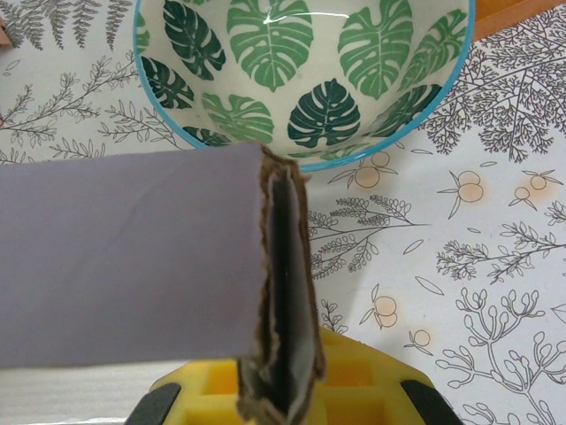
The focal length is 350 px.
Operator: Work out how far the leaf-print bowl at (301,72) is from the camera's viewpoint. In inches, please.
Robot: Around 6.6 inches.
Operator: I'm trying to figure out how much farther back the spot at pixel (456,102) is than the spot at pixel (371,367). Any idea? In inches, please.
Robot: About 3.9 inches further away.
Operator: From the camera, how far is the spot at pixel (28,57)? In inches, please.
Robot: Looks like 7.8 inches.
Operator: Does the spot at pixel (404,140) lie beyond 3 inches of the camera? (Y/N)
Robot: Y
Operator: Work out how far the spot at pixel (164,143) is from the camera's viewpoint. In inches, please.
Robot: 7.0 inches or so.
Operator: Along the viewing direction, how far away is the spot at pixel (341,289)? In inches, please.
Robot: Its depth is about 6.2 inches.
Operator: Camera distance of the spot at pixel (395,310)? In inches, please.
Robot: Its depth is about 6.1 inches.
